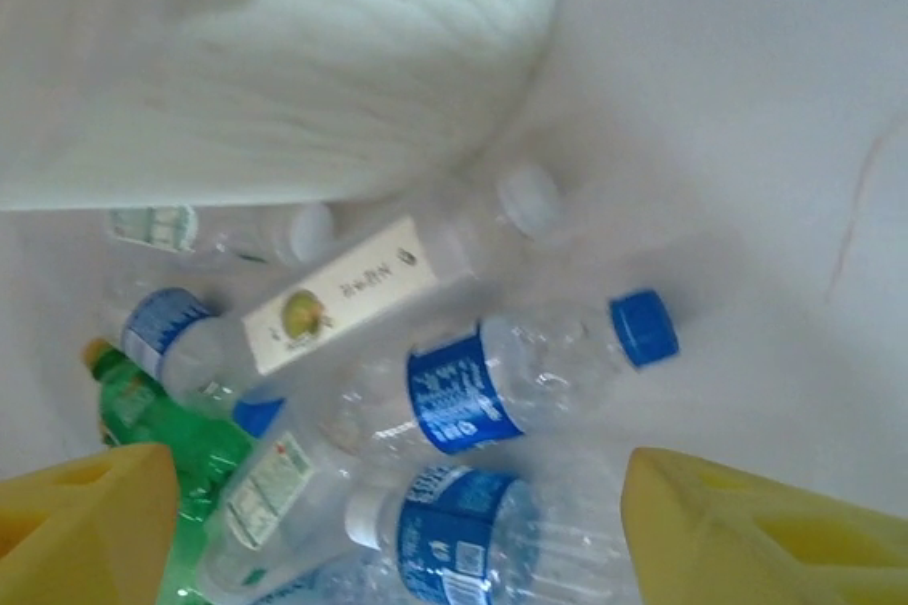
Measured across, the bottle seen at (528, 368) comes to 5.1 cm.
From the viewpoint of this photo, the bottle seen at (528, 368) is 26.2 cm away.
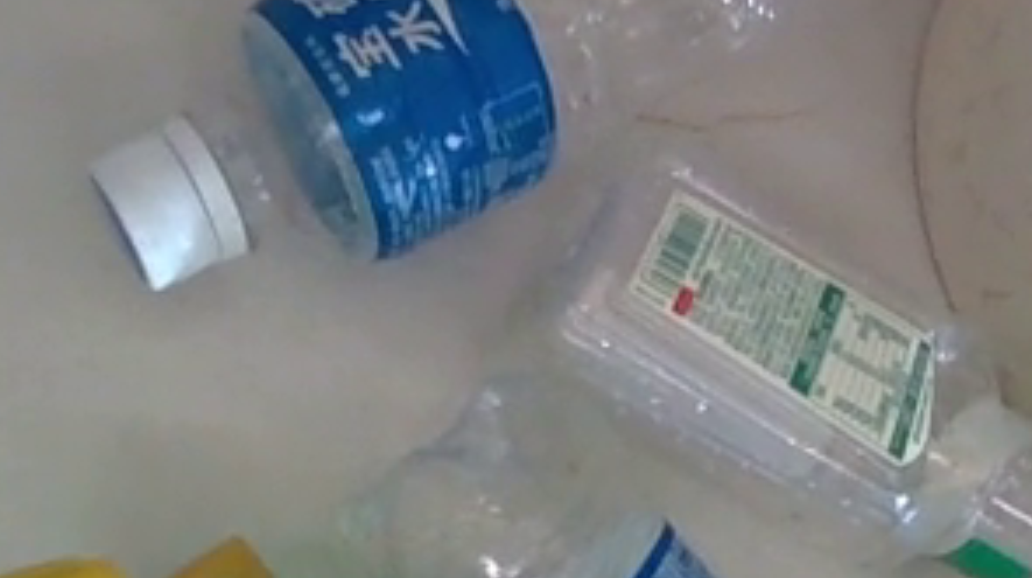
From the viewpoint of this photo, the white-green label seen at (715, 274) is 28.8 cm away.
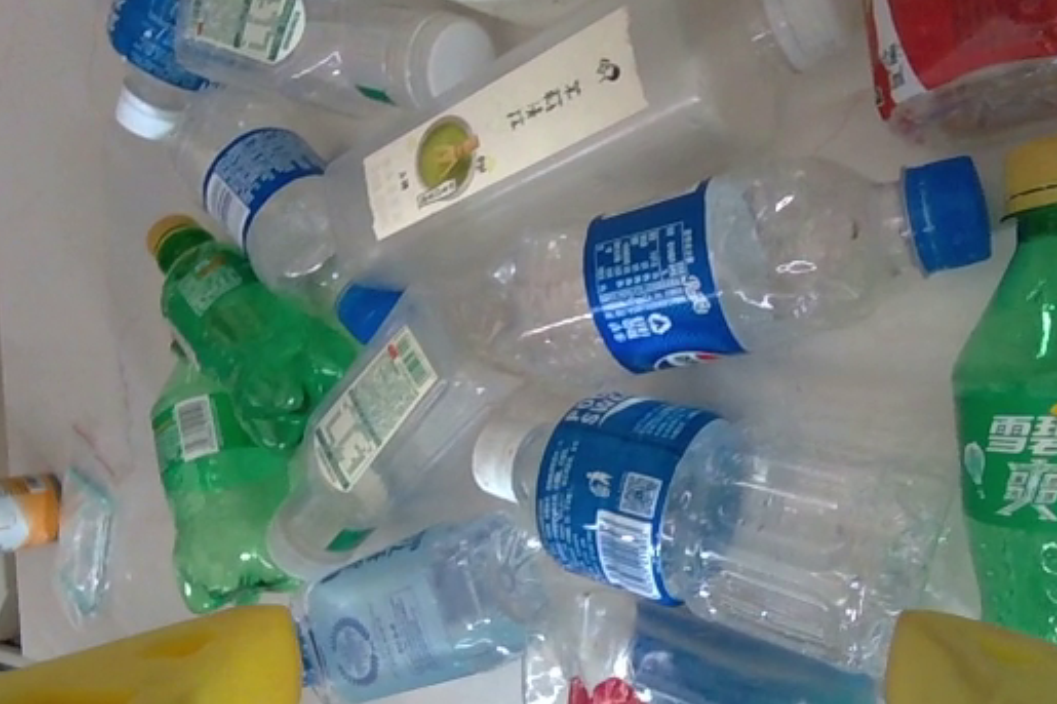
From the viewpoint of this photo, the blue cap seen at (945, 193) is 21.2 cm away.
